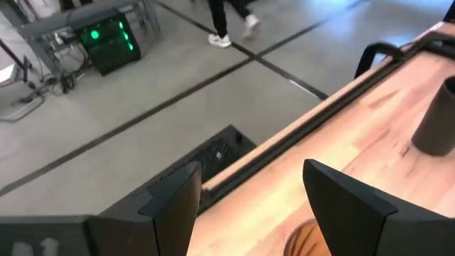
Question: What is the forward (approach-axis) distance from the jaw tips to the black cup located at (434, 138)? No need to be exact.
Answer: About 27 centimeters.

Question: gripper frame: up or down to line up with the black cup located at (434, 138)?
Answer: Down.

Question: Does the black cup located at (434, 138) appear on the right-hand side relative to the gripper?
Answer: Yep.

